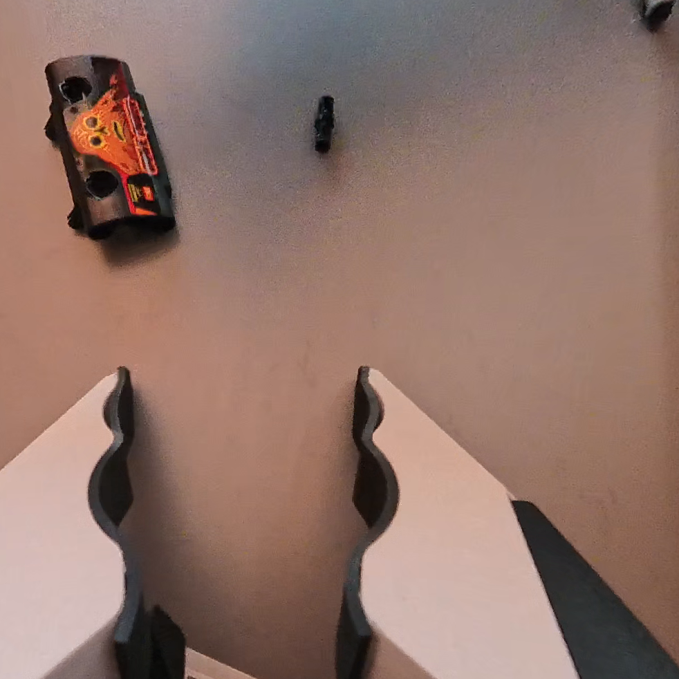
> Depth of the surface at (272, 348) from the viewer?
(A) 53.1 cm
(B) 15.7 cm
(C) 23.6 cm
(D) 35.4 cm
(B)
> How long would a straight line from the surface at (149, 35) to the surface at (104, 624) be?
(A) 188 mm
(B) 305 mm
(A)
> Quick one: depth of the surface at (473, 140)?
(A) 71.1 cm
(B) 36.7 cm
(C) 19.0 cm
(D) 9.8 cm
(C)
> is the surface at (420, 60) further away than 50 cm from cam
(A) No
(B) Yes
(A)
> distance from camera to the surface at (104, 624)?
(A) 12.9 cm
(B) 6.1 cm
(B)
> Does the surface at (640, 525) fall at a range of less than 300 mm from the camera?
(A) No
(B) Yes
(B)
